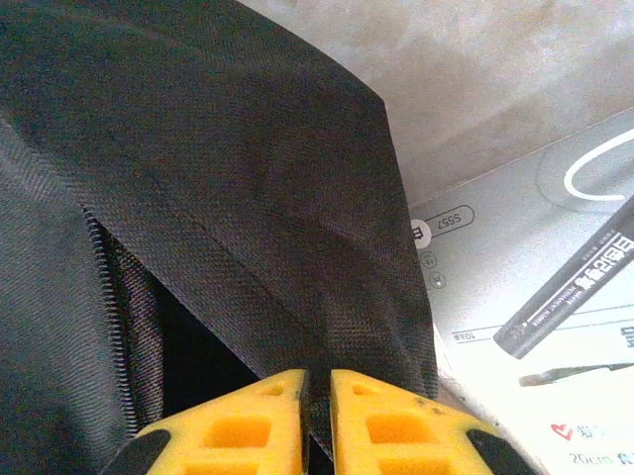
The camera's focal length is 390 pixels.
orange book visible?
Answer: No.
Find the distance between the white box at (x=535, y=297) and the camera.
Answer: 155 mm.
Distance between the spot at (x=565, y=157) and the spot at (x=447, y=89) please
Answer: 74 mm.
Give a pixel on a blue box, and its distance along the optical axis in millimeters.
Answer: No blue box visible.
